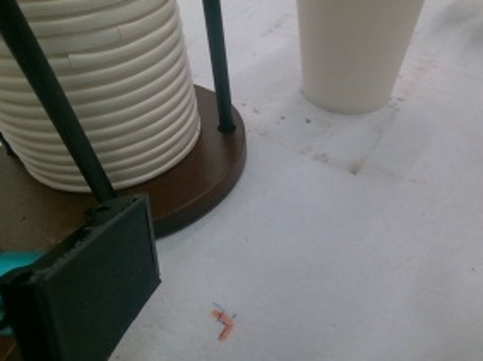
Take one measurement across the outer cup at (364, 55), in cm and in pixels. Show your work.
Physical size ≈ 5.2 cm
Endpoints: (302, 55), (403, 55)
Size in the image = 403 − 302 = 101 px
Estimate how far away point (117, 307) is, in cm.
7.3
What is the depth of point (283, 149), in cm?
18.5
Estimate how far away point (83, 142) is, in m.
0.112
